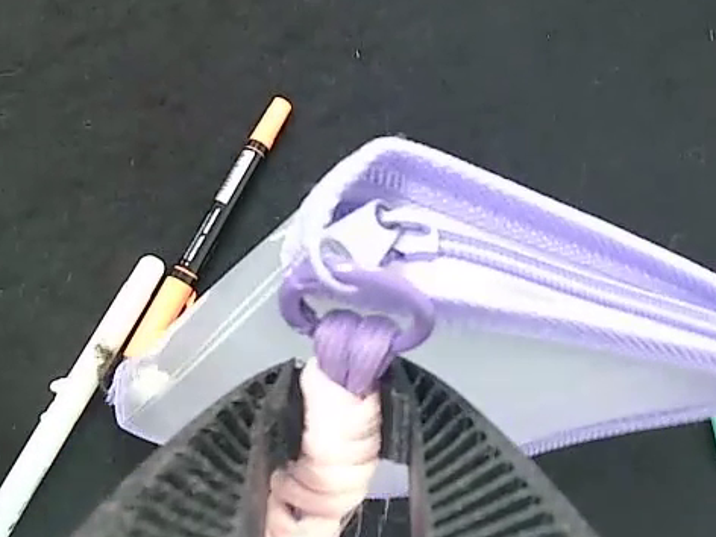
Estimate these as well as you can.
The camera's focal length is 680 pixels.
> Need the closer of the orange pen seen at 214,222 and the lilac strap seen at 336,455 to the camera.
the lilac strap
> Tell me how far into the scene the spot at 653,207 sits, measured from the camera.
35.0 cm
> What is the true 3D distance from the white pen seen at 56,434 to the spot at 672,29?
36.7 cm
> In this picture, how far from the camera is the spot at 401,501?
29.5 cm
